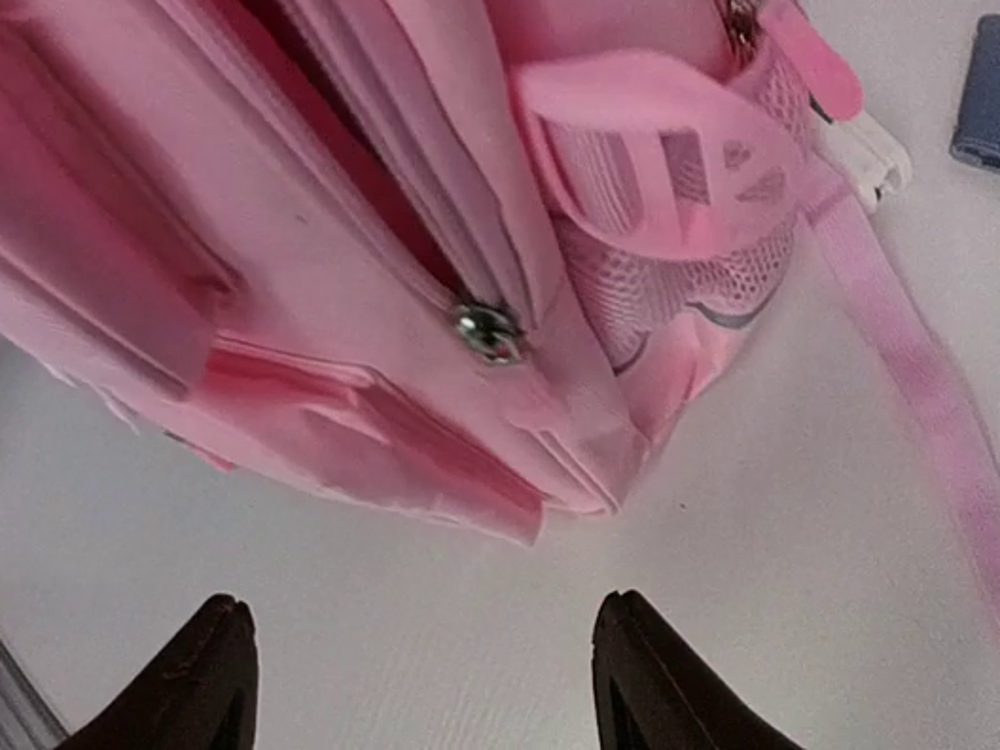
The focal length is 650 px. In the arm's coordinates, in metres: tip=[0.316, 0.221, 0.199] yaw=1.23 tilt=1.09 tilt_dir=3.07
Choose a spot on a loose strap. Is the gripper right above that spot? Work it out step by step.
Loose strap: at (928, 391)
Going straight down, the gripper lands at: (647, 637)
Error right in the image ~ 0.141 m
Error up in the image ~ 0.078 m
Image right, in the arm's axes = (cos(yaw), sin(yaw)) = (cos(1.23), sin(1.23)) = (0.334, 0.942)
Image up, in the arm's axes = (-sin(yaw), cos(yaw)) = (-0.942, 0.334)
Move = error right * image right + error up * image up = 0.141 * (0.334, 0.942) + 0.078 * (-0.942, 0.334) = (-0.026, 0.159) m
New position = tip + move = (0.316, 0.221) + (-0.026, 0.159) = (0.290, 0.380) m
Distance to move = sqrt((-0.026)**2 + 0.159**2) = 0.161 m
Lined up (within 0.02 m)? 0.161 >= 0.02, so no
